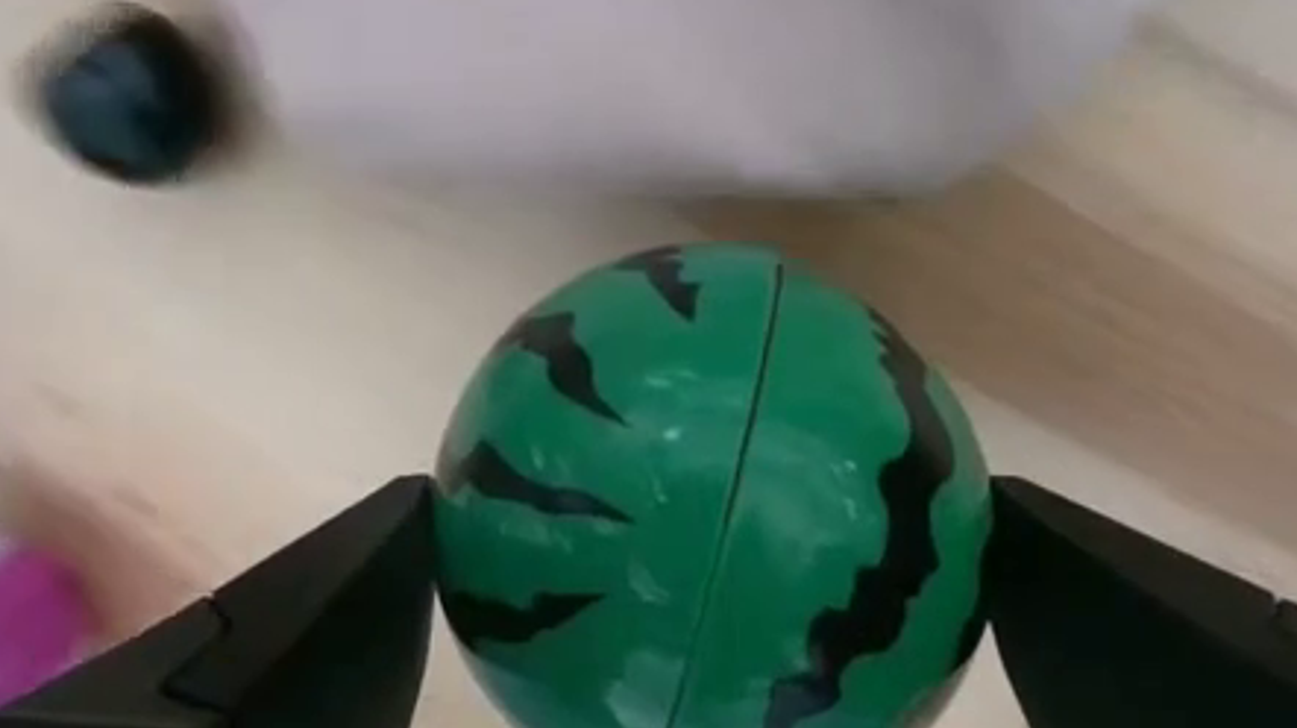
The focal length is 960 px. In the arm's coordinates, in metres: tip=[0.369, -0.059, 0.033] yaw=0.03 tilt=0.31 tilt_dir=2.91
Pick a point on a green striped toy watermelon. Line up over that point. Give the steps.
Green striped toy watermelon: pixel (714, 523)
Spot straight below the gripper: (728, 517)
Offset right in the image ≈ 0.003 m
Offset up in the image ≈ 0.009 m
Image right, in the arm's axes = (cos(yaw), sin(yaw)) = (cos(0.03), sin(0.03)) = (1.000, 0.030)
Image up, in the arm's axes = (-sin(yaw), cos(yaw)) = (-0.030, 1.000)
Move = offset right × image right + offset up × image up = 0.003 × (1.000, 0.030) + 0.009 × (-0.030, 1.000) = (0.003, 0.009) m
Goal = tip + move = (0.369, -0.059) + (0.003, 0.009) = (0.372, -0.050) m
Distance to move = √(0.003² + 0.009²) = 0.009 m
Lined up before the move (within 0.02 m)? 0.009 < 0.02, so yes
